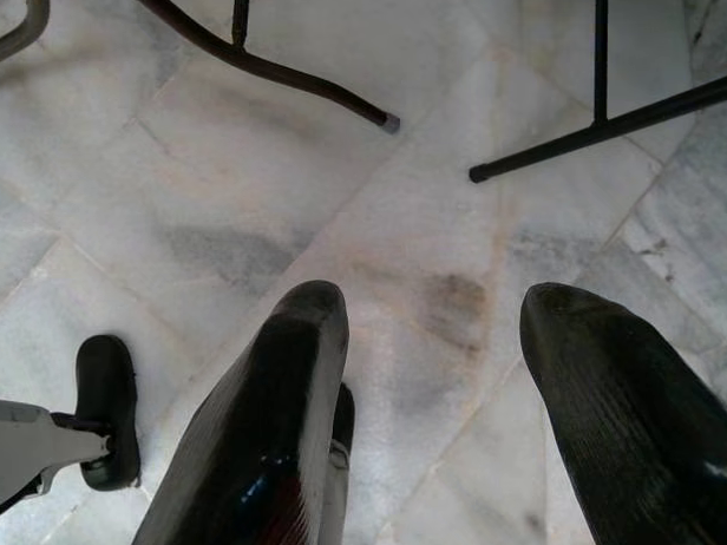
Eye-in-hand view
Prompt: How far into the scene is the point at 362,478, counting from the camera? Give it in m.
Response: 0.635 m

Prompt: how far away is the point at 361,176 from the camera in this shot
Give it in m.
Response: 0.681 m

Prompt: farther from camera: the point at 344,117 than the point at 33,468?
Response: yes

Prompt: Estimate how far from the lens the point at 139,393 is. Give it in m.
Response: 0.648 m

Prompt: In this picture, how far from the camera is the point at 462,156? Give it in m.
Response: 0.687 m

